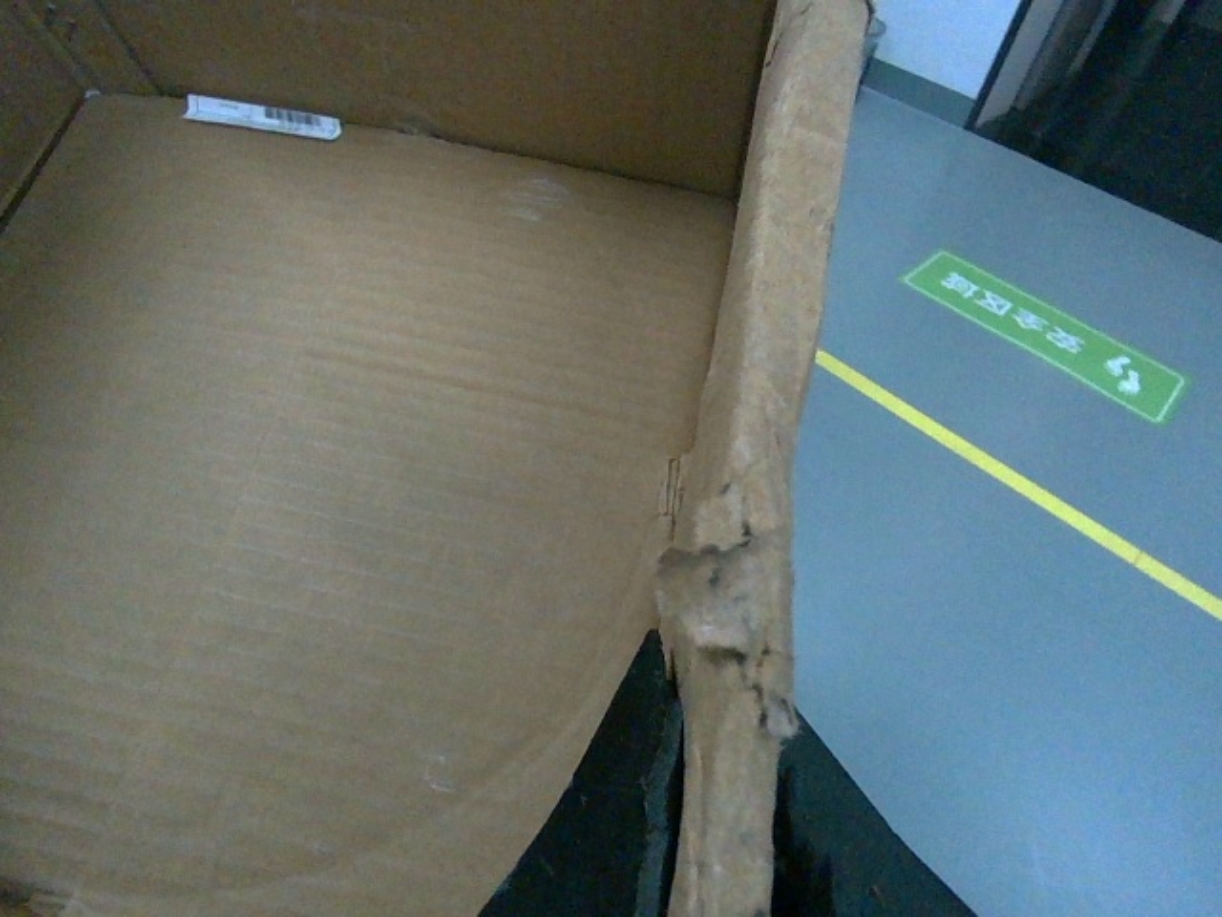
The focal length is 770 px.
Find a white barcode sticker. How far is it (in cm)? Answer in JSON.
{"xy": [264, 119], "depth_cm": 31.1}
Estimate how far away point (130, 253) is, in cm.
29.1
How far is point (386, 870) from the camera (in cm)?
21.1
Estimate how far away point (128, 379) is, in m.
0.27
